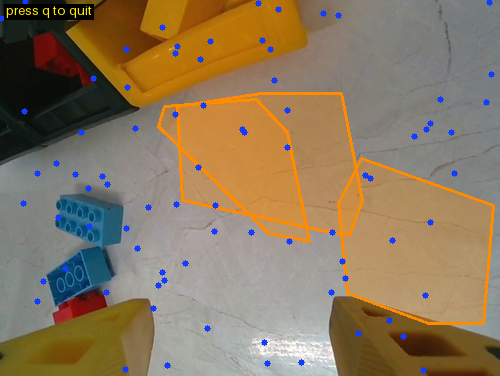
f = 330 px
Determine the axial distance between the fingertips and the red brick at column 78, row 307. About 0.135 m
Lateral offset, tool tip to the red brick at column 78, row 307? Left: 0.132 m
